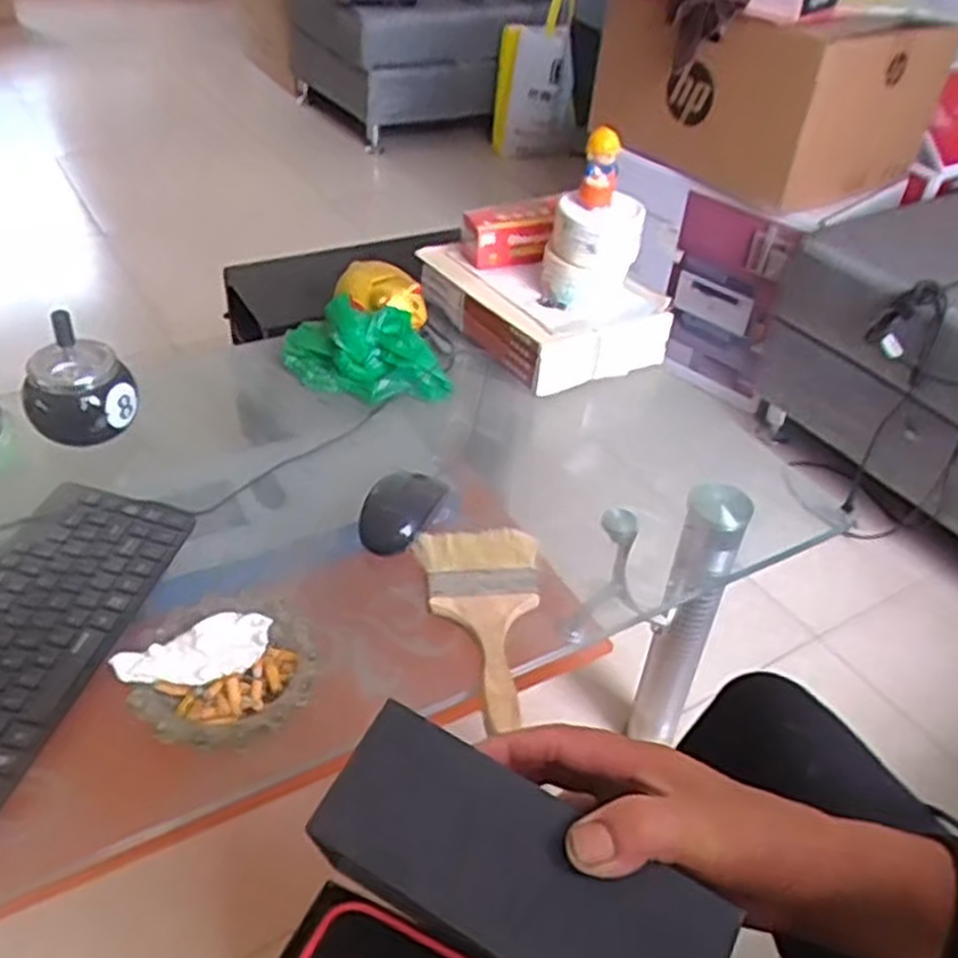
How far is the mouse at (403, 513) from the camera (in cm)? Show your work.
Edge pixels: (430, 476), (369, 552)
True size ≈ 8.9 cm
Apparent size = √((430 - 369)² + (552 - 476)²) = 97 px
Focal length ≈ 840 px
Distance from the camera = focal length × true size / apparent size = 840 × 8.9 / 97 = 77.1 cm
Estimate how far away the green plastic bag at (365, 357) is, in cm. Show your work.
Edge pixels: (282, 343), (451, 384)
True size ≈ 19.0 cm
Apparent size = √((451 - 282)² + (384 - 343)²) = 174 px
Distance from the camera = focal length × true size / apparent size = 840 × 19.0 / 174 = 91.7 cm
